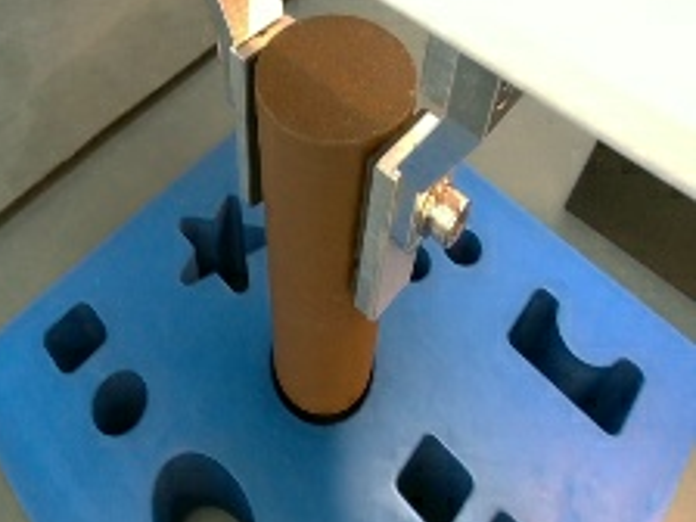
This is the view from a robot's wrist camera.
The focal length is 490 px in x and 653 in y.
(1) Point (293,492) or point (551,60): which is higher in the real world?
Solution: Point (551,60).
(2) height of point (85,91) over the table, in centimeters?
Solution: 2.3 cm.
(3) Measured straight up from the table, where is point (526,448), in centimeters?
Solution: 4.8 cm.
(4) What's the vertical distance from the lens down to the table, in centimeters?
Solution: 22.3 cm.
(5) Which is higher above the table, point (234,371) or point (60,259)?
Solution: Point (234,371).
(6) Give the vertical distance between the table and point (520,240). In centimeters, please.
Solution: 4.8 cm.
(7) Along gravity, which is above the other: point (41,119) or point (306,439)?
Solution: Point (306,439).
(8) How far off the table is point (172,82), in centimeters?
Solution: 0.0 cm.
